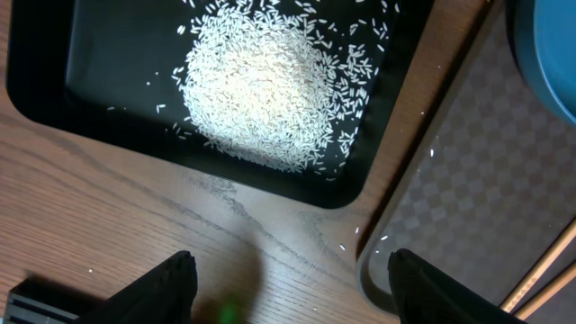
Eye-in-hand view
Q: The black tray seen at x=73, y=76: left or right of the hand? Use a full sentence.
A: The side of the gripper that the black tray seen at x=73, y=76 is on is the left.
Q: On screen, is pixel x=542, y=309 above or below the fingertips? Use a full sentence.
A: Pixel x=542, y=309 appears below the fingertips in the image.
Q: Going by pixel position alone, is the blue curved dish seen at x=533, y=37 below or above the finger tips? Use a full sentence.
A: In the frame, the blue curved dish seen at x=533, y=37 is above the finger tips.
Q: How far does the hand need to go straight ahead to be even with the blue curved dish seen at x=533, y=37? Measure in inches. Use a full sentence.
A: Projected onto the approach axis, the distance from the fingertips to the blue curved dish seen at x=533, y=37 comes to 5.3 inches.
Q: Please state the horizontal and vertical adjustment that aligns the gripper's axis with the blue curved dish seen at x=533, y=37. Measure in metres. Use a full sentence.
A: To line the gripper up with the blue curved dish seen at x=533, y=37 in its own frame, it should move 0.158 metres to the right and 0.063 metres up.
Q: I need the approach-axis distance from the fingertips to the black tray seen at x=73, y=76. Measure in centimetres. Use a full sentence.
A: Looking down the gripper's axis, the fingertips are behind the black tray seen at x=73, y=76 by 18.0 centimetres.
